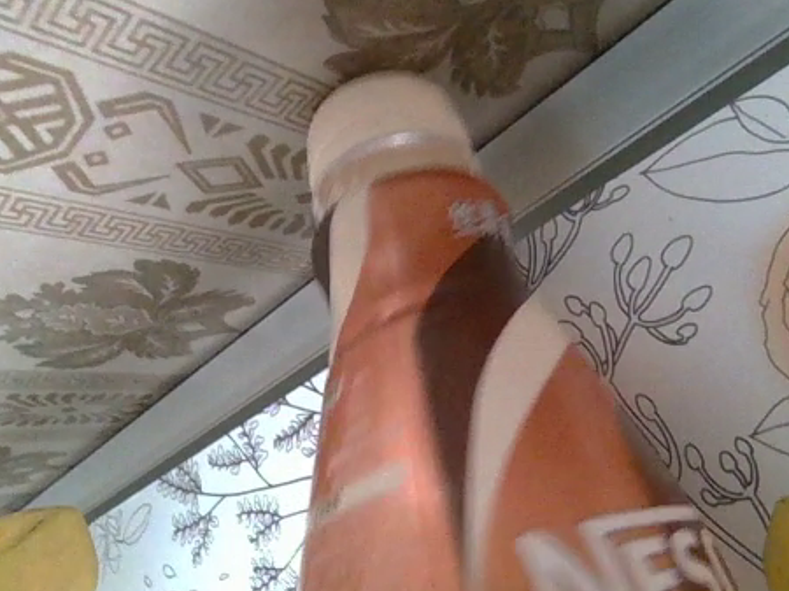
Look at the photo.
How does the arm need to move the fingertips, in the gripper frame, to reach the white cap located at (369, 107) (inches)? Left: 0.4in; up: 1.8in; forward: 2.2in.
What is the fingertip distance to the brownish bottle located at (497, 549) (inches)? 1.1in.
